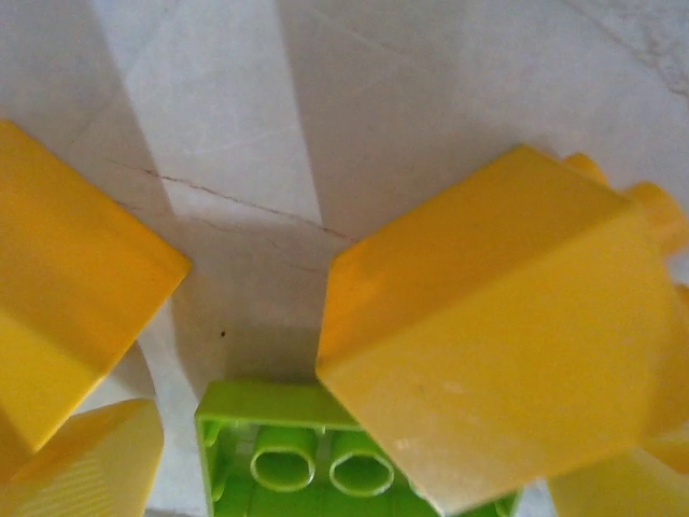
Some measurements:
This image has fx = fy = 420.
<question>Going to the upturned green brick at (307,458) after the yellow-orange brick at (495,323), would the gripper head right or left?</question>
<answer>left</answer>
<question>Rebuilding this photo as paper cutout layers, should the upturned green brick at (307,458) be placed behind the yellow-orange brick at (495,323)?</question>
<answer>yes</answer>
<question>Which way in the image would the yellow-orange brick at (495,323) need to slide to cover the upturned green brick at (307,458), left or right?</question>
<answer>left</answer>
